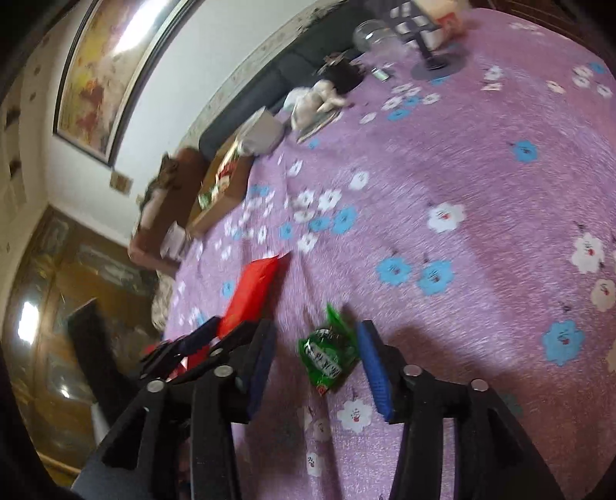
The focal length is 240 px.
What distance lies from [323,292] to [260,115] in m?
0.350

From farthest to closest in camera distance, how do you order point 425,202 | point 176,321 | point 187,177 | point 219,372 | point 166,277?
point 166,277
point 187,177
point 176,321
point 425,202
point 219,372

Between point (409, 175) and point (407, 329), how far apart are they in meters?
0.117

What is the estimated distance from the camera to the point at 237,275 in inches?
11.37

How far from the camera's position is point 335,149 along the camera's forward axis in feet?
0.828

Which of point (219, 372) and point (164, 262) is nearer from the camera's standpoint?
point (219, 372)

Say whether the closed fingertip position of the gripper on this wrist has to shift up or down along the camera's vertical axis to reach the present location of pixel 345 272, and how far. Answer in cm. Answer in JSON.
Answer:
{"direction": "up", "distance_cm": 3.1}

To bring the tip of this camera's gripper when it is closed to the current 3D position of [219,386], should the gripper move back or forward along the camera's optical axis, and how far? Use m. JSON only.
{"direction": "back", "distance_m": 0.061}

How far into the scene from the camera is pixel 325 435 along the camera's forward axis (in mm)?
131

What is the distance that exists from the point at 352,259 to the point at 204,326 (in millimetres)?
160

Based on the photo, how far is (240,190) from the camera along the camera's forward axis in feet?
1.285

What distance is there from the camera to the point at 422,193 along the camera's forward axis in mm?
153

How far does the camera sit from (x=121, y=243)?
8.172 feet

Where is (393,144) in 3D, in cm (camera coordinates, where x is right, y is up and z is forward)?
(7.4, 11.3, 19.2)

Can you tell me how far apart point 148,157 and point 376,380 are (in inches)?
92.61

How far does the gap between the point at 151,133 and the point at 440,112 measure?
2.118 meters

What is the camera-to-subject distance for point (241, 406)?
0.065m

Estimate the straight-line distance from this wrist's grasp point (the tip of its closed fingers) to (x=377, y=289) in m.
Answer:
0.052

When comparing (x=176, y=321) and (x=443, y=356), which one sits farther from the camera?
(x=176, y=321)

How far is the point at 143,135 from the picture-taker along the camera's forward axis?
1.382 m

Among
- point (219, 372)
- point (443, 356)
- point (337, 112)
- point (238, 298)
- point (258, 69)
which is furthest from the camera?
point (258, 69)

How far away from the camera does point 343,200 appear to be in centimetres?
20.8

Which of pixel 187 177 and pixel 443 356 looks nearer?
pixel 443 356

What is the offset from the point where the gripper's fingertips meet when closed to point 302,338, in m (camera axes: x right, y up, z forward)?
(-0.010, -0.021, 0.050)

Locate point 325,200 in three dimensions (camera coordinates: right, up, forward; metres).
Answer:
(0.011, 0.062, 0.225)

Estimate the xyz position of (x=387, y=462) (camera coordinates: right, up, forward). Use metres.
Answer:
(0.043, -0.114, 0.096)
